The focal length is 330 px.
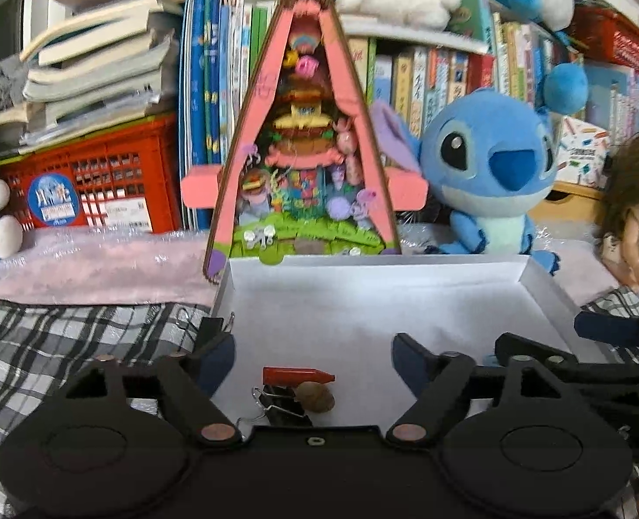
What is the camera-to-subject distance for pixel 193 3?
9.09 inches

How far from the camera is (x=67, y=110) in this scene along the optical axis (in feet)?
0.810

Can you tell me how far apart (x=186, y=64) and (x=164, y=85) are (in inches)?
1.35

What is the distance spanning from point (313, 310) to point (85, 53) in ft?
1.155

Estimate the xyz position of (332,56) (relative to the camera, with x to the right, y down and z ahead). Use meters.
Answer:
(0.009, -0.136, 0.189)

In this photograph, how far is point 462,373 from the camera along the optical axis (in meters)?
0.083

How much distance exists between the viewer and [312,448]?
5.6cm

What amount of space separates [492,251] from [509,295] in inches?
1.82

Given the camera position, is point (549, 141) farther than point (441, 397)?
Yes

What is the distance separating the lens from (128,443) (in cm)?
4.9

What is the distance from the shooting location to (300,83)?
213mm

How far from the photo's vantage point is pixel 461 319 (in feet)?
0.812

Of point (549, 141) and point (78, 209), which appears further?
point (78, 209)

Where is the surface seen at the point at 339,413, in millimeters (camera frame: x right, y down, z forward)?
(12, 92, 180)

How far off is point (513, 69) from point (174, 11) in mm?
429

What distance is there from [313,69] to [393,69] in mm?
189

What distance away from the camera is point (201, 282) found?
0.914 ft

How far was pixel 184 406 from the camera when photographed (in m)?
0.066

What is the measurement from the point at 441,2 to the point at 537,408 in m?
0.450

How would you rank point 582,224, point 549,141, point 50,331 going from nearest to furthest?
point 50,331 → point 549,141 → point 582,224

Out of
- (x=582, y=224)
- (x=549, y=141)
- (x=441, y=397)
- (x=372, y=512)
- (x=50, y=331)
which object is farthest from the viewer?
(x=582, y=224)

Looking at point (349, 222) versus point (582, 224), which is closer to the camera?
point (349, 222)

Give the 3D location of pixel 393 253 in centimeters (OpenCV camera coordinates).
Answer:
(6.5, -0.5, 28.4)
